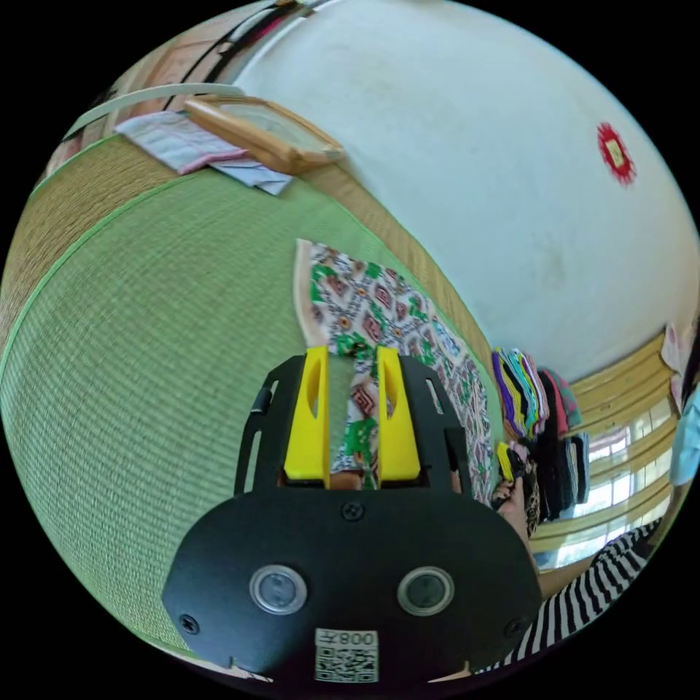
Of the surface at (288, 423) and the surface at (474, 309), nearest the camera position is the surface at (288, 423).
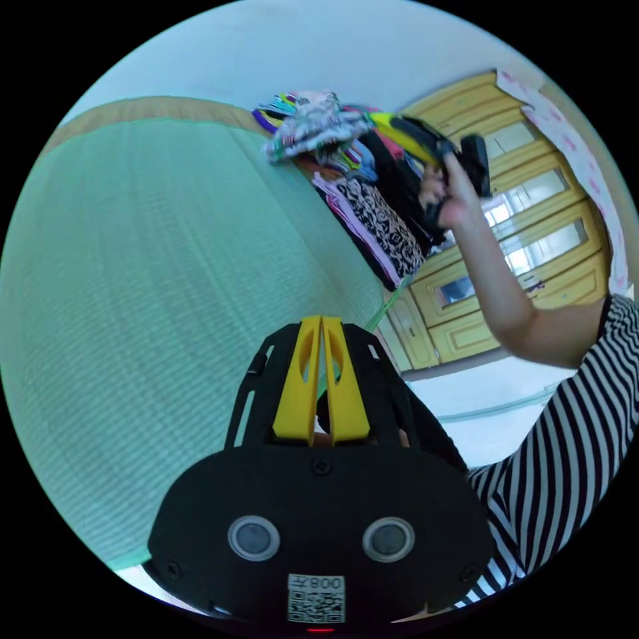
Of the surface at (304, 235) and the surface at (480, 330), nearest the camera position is the surface at (304, 235).
